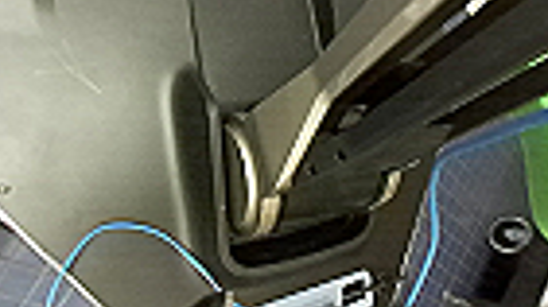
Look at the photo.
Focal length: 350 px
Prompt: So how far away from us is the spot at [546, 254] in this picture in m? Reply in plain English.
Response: The depth of the spot at [546, 254] is 1.028 m.

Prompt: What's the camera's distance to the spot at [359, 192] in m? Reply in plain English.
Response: The distance between the camera and the spot at [359, 192] comes out to 0.361 m.

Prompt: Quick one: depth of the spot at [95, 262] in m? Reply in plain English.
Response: The distance between the lens and the spot at [95, 262] is 0.316 m.

